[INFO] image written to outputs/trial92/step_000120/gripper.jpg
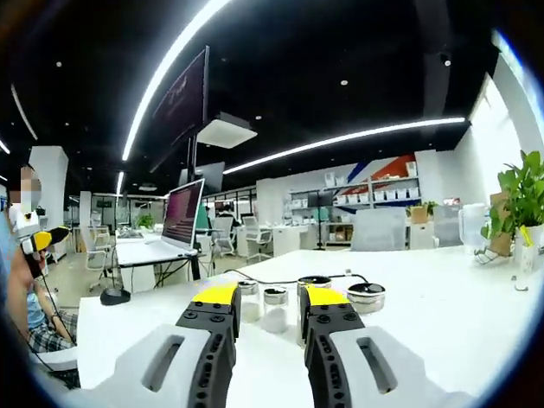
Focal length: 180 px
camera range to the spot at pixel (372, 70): 1.78 meters
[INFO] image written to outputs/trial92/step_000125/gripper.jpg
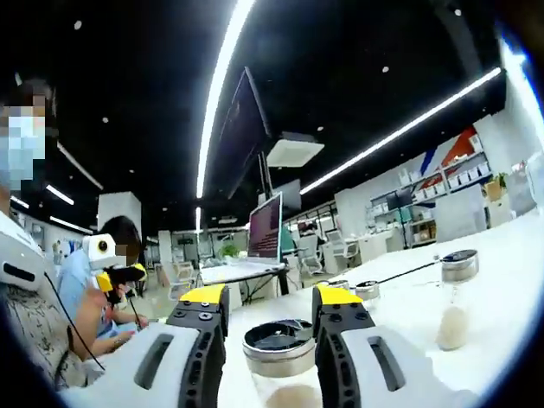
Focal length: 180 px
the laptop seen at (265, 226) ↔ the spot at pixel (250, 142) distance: 0.33 meters
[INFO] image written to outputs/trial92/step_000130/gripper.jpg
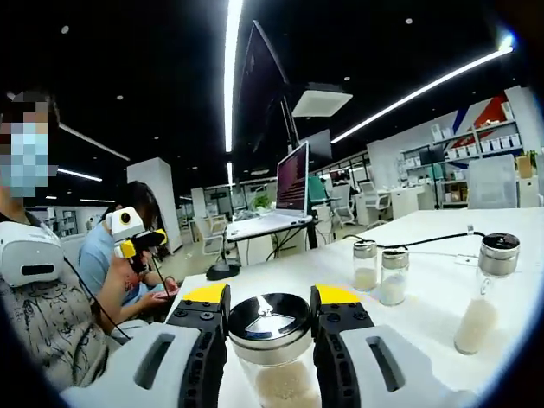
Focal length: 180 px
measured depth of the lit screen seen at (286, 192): 0.73 meters
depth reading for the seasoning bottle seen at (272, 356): 0.07 meters
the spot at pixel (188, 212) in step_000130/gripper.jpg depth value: 5.20 meters
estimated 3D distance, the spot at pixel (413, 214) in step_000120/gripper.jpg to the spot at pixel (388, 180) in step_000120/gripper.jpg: 2.32 meters
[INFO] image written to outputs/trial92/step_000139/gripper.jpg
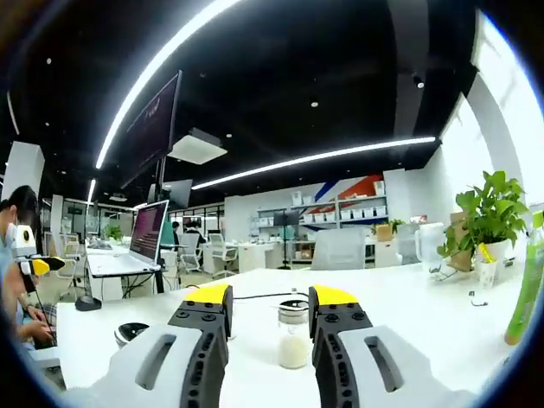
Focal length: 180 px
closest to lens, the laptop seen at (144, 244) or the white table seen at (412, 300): The white table
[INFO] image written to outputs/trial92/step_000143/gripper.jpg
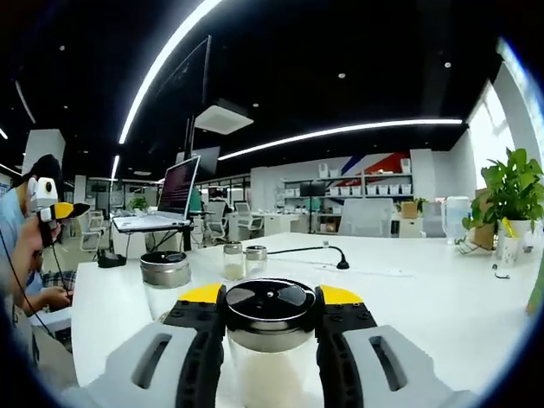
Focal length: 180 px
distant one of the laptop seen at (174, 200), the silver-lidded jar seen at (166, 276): The laptop
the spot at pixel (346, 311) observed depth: 0.07 meters
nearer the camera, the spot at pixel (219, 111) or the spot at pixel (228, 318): The spot at pixel (228, 318)
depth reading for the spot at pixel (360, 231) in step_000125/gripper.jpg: 4.80 meters
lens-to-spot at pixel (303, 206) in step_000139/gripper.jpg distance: 5.44 meters
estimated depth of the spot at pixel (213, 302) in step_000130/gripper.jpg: 0.08 meters
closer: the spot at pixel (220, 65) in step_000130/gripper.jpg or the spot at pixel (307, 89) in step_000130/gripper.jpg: The spot at pixel (220, 65) in step_000130/gripper.jpg
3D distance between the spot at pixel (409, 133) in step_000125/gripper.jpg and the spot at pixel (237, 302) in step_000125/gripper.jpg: 4.86 meters
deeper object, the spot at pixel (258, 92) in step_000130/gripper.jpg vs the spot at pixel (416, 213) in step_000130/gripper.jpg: The spot at pixel (416, 213) in step_000130/gripper.jpg
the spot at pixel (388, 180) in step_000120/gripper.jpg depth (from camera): 4.12 meters
